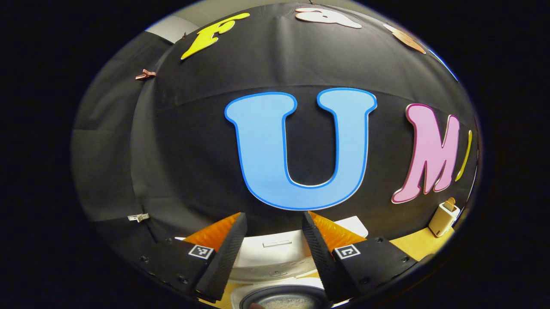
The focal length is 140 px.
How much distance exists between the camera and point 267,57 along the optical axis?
260 millimetres

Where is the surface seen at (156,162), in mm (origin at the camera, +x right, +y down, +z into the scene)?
(-444, 16, 377)

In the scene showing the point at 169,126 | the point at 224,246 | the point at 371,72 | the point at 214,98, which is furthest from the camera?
the point at 169,126

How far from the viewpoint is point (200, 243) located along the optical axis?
75 millimetres

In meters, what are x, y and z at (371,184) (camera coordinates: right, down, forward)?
(0.223, 0.068, 0.254)

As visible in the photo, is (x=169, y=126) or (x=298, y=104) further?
(x=169, y=126)

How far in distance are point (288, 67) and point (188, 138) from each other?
0.348 metres

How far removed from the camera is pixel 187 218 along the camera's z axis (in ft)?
1.385

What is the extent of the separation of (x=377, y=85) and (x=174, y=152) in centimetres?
61.4

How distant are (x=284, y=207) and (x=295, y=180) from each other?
8.1 cm

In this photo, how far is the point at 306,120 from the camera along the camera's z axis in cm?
26.5

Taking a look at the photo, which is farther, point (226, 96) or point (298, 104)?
point (226, 96)

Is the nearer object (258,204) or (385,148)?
(385,148)

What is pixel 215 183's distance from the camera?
35.3cm

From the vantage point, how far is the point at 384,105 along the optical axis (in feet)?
0.680

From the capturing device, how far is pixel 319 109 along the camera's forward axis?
25.3cm

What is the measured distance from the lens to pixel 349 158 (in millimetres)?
250

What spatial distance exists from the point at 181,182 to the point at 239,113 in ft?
1.107

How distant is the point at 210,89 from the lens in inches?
11.99

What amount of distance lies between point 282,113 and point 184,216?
552 millimetres

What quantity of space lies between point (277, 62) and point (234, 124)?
0.207m

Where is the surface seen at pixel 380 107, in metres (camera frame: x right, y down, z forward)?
(0.228, -0.124, 0.212)

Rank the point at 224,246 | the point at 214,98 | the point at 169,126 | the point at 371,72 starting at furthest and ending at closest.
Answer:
the point at 169,126 > the point at 214,98 > the point at 371,72 > the point at 224,246
